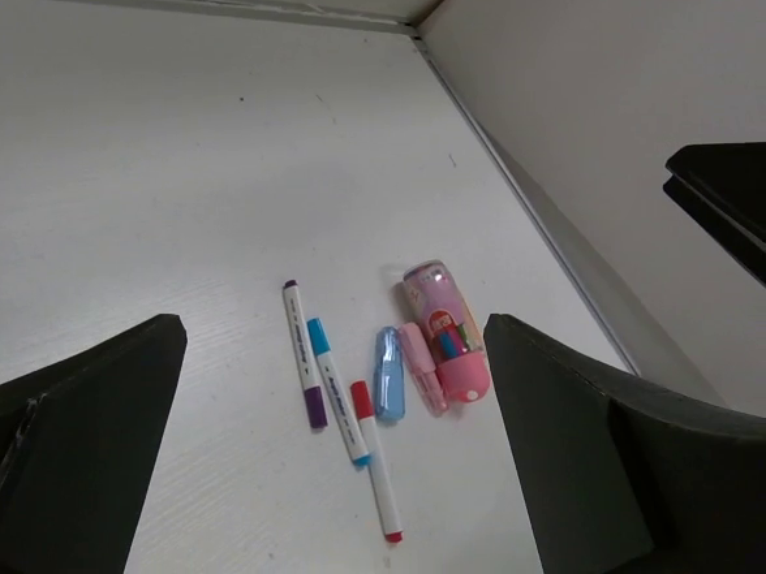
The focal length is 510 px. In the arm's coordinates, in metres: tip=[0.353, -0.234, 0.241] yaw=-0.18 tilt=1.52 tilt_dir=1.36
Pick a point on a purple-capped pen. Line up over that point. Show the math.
Purple-capped pen: at (304, 353)
Going straight down, the gripper lands at: (145, 481)
Error right in the image ~ 0.099 m
Error up in the image ~ 0.109 m
Image right, in the arm's axes = (cos(yaw), sin(yaw)) = (cos(-0.18), sin(-0.18)) = (0.984, -0.179)
Image up, in the arm's axes = (-sin(yaw), cos(yaw)) = (0.179, 0.984)
Move = error right * image right + error up * image up = 0.099 * (0.984, -0.179) + 0.109 * (0.179, 0.984) = (0.117, 0.090) m
Target = tip + move = (0.353, -0.234) + (0.117, 0.090) = (0.470, -0.144) m
Length of the move = sqrt(0.117**2 + 0.090**2) = 0.148 m
Lined up to begin with (within 0.02 m)? 0.148 >= 0.02, so no
